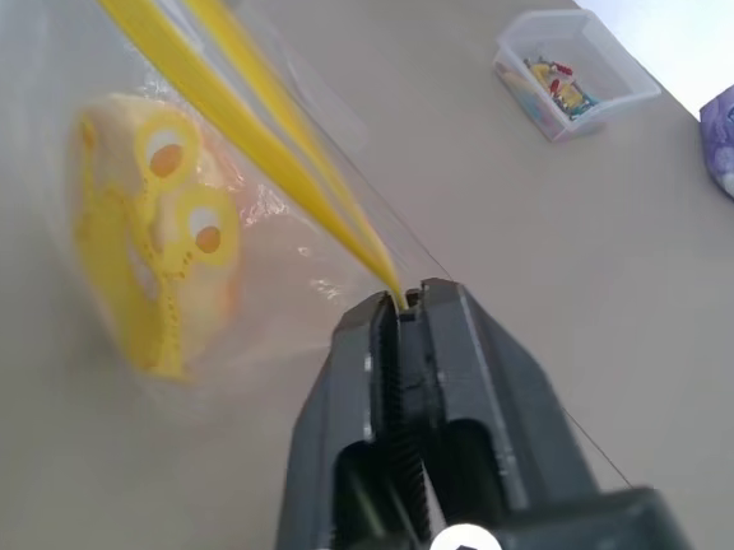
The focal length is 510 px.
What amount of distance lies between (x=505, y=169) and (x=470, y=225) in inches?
2.98

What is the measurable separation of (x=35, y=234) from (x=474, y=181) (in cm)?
25.5

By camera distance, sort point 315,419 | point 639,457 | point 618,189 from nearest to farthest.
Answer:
point 315,419 < point 639,457 < point 618,189

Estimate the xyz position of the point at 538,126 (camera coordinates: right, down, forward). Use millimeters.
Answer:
(142, -123, 411)

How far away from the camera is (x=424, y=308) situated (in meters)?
0.08

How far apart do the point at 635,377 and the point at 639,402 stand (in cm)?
1.6

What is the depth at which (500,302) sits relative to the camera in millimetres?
288

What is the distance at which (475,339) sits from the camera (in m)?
0.07

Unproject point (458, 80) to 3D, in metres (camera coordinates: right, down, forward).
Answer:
(0.074, -0.158, 0.401)

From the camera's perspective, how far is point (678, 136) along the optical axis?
0.49 m

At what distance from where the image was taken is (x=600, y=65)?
44.8 centimetres

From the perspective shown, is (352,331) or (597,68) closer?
(352,331)

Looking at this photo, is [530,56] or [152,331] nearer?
[152,331]

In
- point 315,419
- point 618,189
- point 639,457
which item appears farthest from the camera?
point 618,189

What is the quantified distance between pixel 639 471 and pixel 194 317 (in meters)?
0.24

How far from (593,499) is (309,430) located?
0.04m

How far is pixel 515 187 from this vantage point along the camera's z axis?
1.163 feet

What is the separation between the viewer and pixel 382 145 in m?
0.32

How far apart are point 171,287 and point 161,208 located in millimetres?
25

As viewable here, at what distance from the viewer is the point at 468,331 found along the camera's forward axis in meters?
0.07

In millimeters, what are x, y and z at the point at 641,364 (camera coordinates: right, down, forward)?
(168, 55, 306)

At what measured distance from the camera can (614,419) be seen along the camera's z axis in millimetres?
276

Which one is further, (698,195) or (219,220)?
(698,195)
